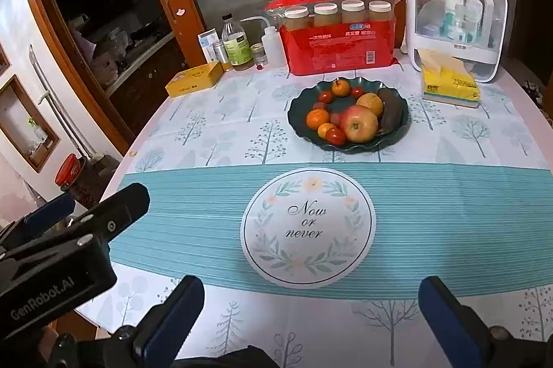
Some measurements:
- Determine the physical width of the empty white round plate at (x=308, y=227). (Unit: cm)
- 21 centimetres.
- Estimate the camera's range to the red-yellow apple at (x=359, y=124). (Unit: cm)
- 41 centimetres.
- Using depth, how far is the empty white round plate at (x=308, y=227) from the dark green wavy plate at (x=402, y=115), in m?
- 0.28 metres.
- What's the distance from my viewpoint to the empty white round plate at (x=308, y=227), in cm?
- 38 centimetres.
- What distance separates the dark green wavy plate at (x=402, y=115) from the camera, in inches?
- 18 inches.
